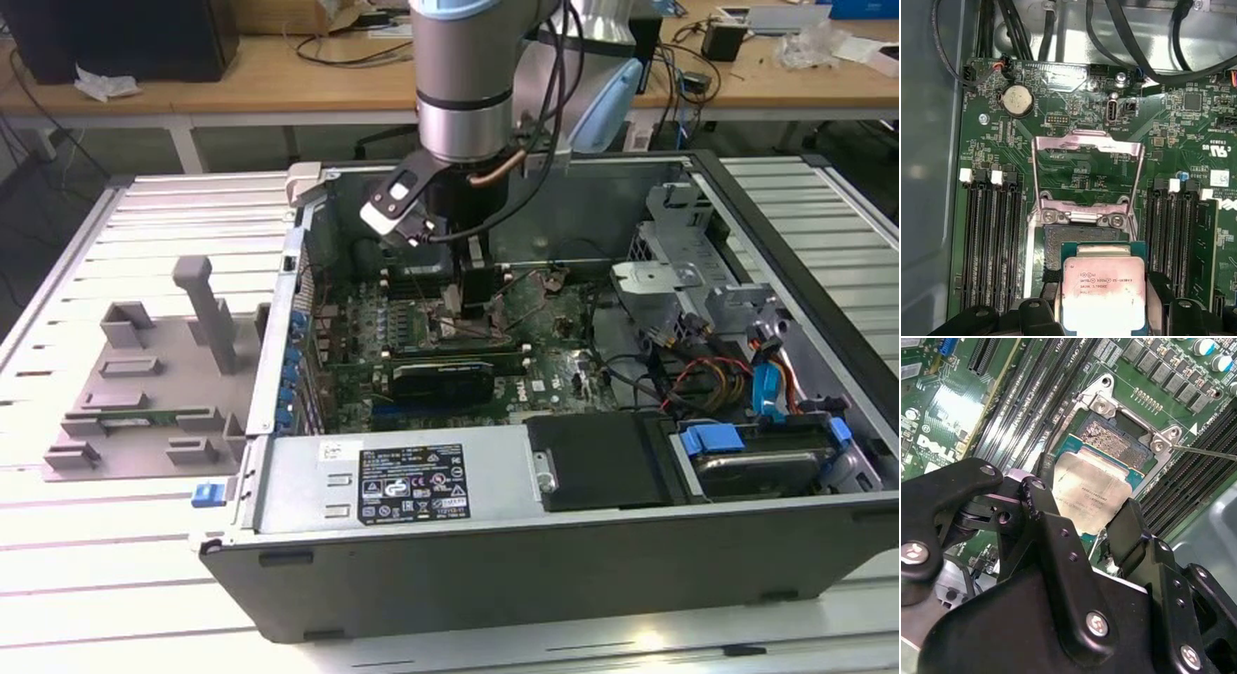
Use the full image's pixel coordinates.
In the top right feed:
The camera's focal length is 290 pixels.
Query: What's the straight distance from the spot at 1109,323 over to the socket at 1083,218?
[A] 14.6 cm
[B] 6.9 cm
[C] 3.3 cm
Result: B
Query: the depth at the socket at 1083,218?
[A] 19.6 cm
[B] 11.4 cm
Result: A
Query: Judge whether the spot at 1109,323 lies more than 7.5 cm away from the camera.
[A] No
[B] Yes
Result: B
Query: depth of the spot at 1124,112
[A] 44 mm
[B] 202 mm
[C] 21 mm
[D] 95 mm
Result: B
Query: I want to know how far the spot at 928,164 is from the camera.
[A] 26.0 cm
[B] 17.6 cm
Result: B
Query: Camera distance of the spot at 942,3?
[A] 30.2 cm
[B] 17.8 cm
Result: B
